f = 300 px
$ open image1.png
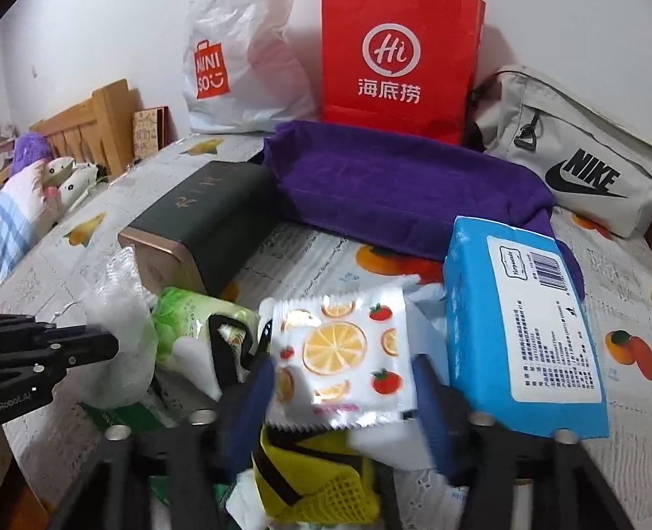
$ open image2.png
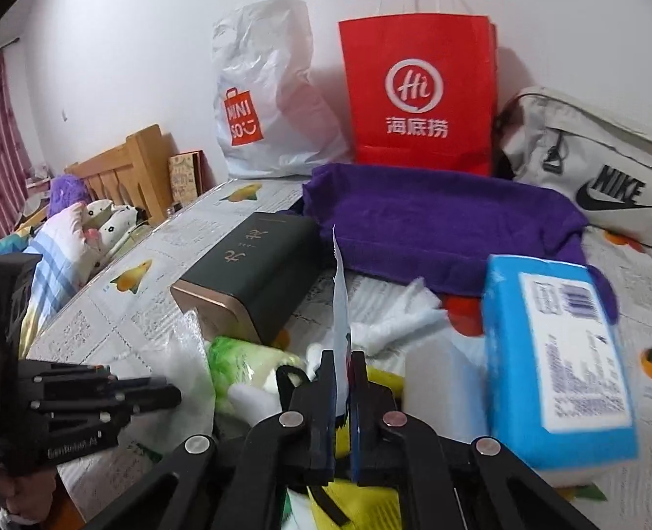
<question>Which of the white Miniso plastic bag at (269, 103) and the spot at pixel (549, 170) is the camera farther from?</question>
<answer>white Miniso plastic bag at (269, 103)</answer>
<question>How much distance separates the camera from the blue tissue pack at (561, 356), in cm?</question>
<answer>12.2</answer>
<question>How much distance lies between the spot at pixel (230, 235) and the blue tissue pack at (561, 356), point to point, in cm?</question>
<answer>27.1</answer>
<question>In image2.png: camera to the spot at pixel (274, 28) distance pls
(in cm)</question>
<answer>35.3</answer>
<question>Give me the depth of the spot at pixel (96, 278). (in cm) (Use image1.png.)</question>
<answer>23.4</answer>
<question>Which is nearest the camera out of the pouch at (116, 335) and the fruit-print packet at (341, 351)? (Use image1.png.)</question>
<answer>fruit-print packet</answer>
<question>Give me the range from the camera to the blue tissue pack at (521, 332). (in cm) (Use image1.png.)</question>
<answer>12.7</answer>
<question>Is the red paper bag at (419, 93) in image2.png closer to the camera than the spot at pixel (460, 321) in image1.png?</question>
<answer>no</answer>
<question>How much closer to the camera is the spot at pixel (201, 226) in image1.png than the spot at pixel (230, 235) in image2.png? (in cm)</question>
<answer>7.8</answer>
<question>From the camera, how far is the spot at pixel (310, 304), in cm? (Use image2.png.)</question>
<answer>27.3</answer>
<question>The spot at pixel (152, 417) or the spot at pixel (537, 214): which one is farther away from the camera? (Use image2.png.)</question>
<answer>spot at pixel (537, 214)</answer>
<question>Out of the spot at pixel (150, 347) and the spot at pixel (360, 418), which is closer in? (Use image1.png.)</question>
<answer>spot at pixel (360, 418)</answer>
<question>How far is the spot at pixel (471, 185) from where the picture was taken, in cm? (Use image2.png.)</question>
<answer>37.6</answer>
